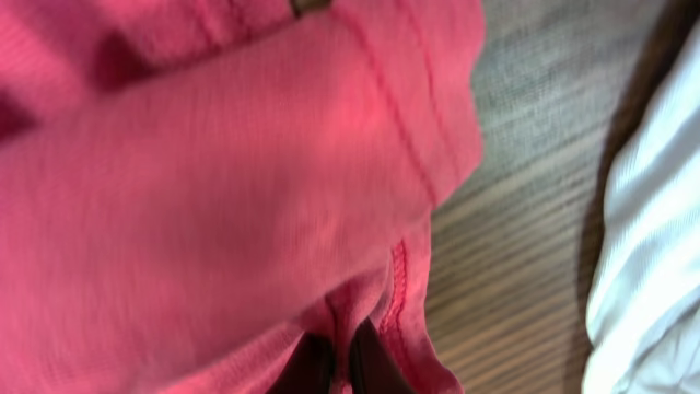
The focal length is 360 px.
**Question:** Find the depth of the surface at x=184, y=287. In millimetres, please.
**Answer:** 77 millimetres

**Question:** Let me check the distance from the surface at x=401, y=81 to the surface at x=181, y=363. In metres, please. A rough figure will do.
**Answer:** 0.08 metres

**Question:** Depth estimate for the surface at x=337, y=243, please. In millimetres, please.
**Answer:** 80 millimetres

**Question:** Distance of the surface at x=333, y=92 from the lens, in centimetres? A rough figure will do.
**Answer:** 7 centimetres

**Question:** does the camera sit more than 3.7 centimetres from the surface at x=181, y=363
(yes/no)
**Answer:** yes

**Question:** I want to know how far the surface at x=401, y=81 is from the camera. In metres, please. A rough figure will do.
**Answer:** 0.07 metres

